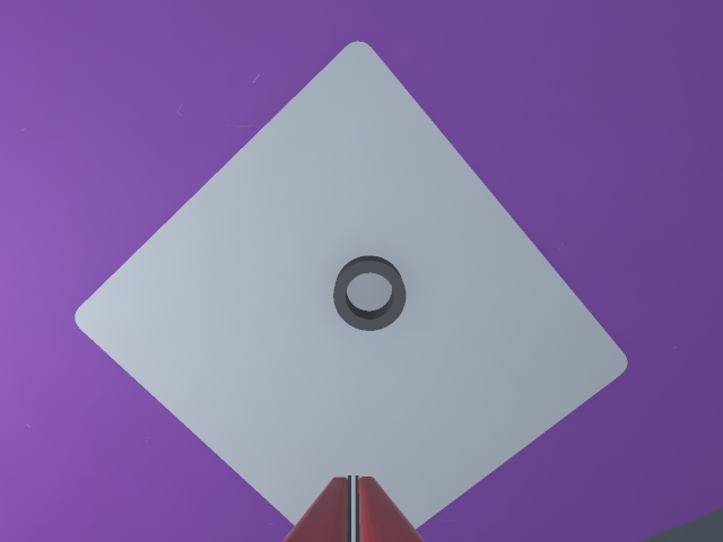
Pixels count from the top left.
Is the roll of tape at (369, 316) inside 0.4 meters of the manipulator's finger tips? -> Yes
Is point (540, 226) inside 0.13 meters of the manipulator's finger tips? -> No
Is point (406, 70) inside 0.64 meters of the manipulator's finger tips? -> Yes
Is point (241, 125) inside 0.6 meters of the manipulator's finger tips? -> Yes
